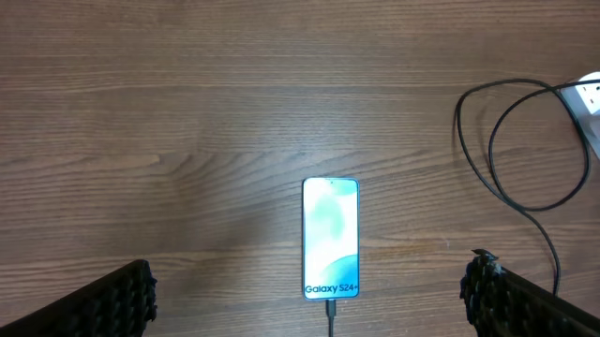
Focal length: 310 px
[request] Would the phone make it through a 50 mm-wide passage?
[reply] no
